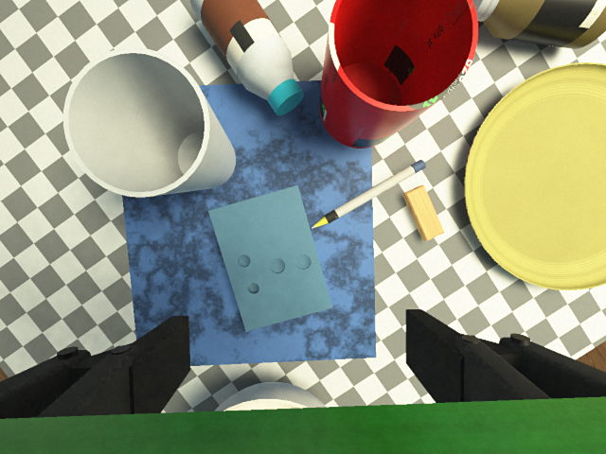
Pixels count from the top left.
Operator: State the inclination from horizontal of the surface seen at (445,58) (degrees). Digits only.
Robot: 90
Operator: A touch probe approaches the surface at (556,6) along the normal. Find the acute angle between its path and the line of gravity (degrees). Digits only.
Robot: 37
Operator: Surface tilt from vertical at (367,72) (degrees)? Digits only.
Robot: 90
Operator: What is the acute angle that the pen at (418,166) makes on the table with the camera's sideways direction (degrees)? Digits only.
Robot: 30
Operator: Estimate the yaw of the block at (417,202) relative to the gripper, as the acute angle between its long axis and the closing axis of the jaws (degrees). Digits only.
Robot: 65
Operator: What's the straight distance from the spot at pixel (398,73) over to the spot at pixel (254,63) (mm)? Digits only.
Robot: 133
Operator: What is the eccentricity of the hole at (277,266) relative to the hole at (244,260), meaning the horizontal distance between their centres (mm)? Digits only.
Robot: 34
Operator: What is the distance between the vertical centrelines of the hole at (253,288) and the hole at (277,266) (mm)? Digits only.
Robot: 33
